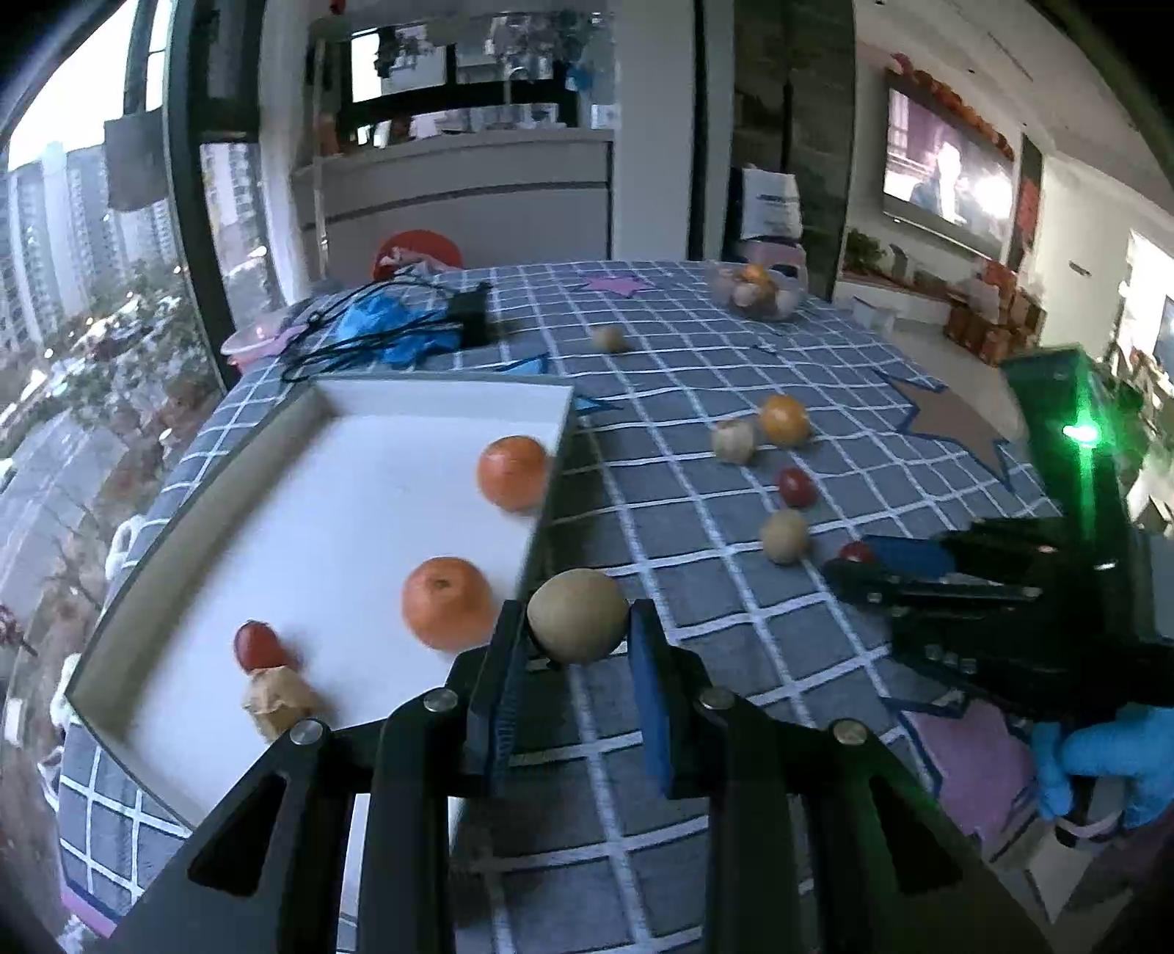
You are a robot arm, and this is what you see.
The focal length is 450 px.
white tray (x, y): (309, 470)
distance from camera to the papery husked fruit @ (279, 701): 12.5 cm.
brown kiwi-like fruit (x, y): (578, 615)
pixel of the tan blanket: No tan blanket visible.
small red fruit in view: Yes.
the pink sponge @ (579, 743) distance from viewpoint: No pink sponge in view.
